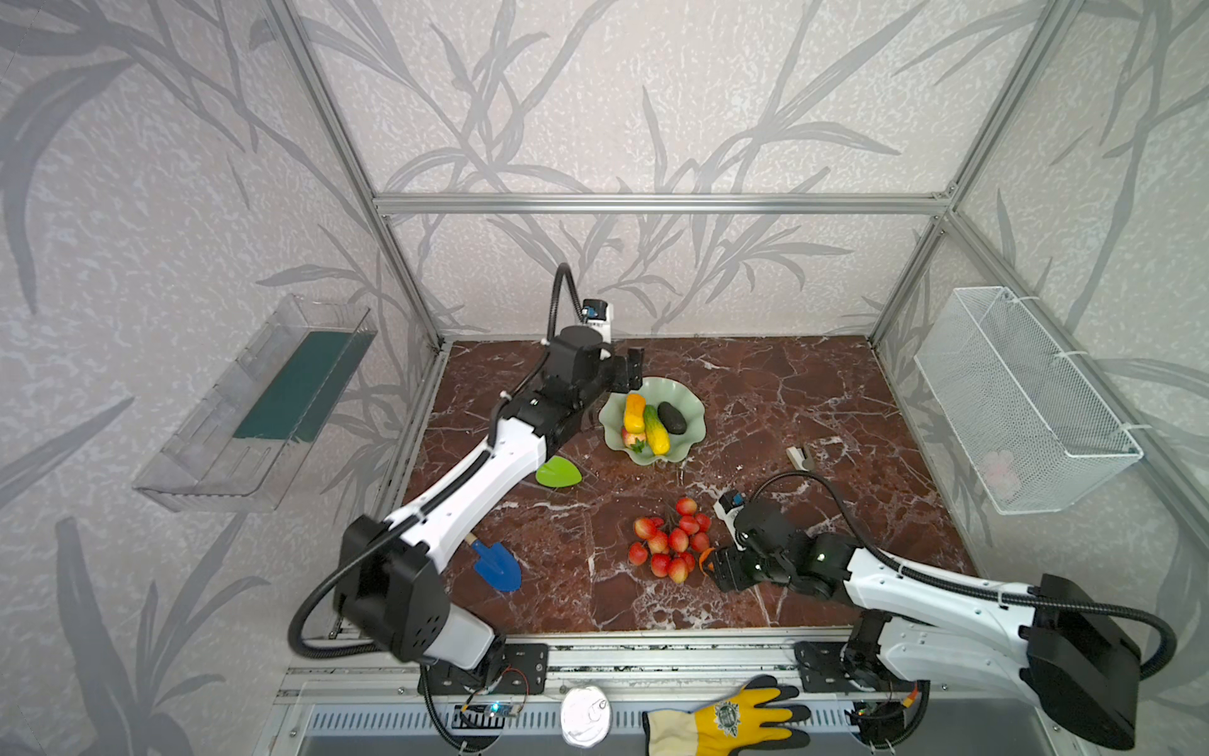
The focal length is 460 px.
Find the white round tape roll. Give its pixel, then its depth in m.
(585, 710), 0.672 m
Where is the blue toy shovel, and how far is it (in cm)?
(495, 562), 86.0 cm
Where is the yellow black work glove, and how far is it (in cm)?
(750, 721), 69.3 cm
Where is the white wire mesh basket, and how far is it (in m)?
(1017, 439), 0.802 m
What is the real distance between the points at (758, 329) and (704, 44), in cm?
68.9
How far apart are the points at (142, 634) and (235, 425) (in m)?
0.259
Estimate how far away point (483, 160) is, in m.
0.911
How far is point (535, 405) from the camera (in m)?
0.585
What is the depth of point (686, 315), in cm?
122.6
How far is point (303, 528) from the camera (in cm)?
79.8
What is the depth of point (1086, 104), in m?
0.702
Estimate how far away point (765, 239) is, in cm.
106.6
